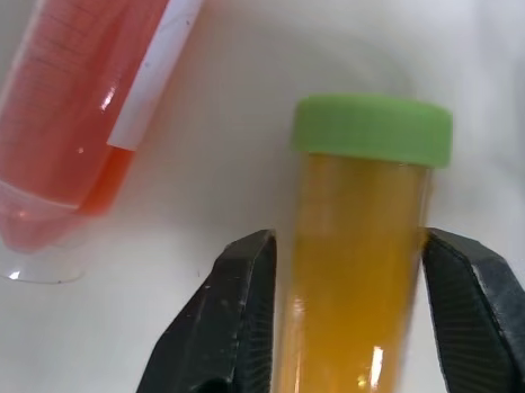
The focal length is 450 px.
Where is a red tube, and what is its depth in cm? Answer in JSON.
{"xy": [85, 105], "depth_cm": 8.9}
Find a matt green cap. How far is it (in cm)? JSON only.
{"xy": [373, 131], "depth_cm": 9.1}
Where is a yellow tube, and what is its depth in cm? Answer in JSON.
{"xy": [349, 306], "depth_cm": 9.7}
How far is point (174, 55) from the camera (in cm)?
9.3
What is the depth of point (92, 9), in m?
0.085
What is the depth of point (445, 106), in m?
0.109
